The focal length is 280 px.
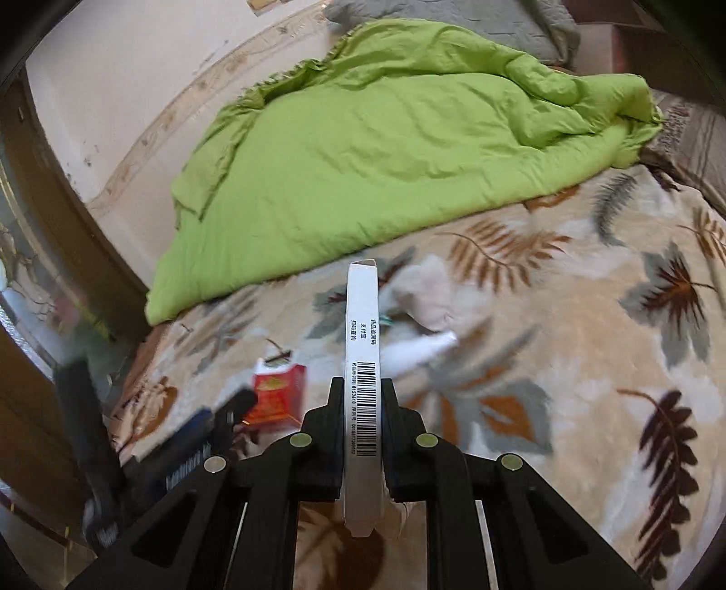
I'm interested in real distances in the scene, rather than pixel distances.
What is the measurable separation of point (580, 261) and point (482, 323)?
0.430 ft

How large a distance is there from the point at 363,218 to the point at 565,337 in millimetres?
321

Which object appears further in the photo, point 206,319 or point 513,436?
point 206,319

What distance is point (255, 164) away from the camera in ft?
1.50

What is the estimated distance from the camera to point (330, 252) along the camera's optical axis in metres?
0.43

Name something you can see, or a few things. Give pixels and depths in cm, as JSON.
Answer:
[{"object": "white carton", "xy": [362, 363], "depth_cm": 9.9}]

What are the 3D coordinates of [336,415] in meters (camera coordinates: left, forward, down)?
(0.007, 0.088, 0.034)

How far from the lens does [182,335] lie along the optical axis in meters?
0.51

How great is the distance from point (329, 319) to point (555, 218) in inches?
12.67

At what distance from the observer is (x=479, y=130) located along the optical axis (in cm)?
38.0

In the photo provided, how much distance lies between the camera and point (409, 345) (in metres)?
0.23

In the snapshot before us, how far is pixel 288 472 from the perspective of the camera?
61 mm

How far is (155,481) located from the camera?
91 mm

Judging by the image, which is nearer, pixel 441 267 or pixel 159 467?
pixel 159 467

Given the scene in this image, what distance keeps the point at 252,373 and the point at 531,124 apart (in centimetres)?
59.8

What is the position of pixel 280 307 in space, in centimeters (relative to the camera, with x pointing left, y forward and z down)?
(11.5, 40.4, -0.9)

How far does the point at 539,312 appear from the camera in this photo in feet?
0.66
